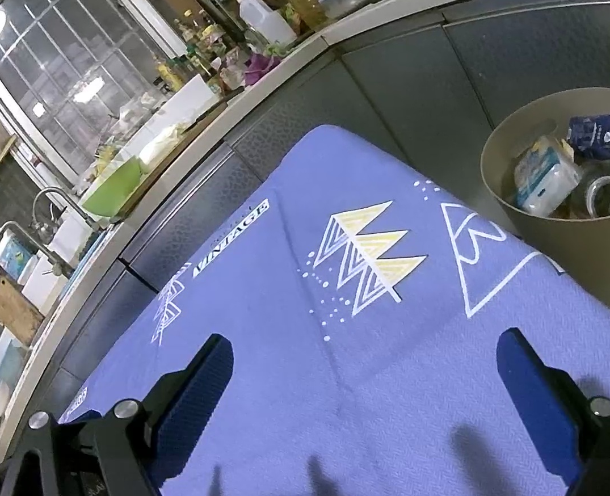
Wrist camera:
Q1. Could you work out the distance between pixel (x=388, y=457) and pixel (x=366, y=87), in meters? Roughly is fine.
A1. 0.87 meters

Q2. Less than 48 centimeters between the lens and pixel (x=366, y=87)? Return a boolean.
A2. False

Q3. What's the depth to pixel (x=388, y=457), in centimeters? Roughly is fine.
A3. 17 centimeters

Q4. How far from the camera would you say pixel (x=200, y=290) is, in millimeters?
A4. 476 millimeters

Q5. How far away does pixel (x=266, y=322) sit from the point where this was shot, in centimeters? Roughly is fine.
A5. 32 centimeters

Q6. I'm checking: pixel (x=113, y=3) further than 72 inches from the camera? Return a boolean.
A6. False

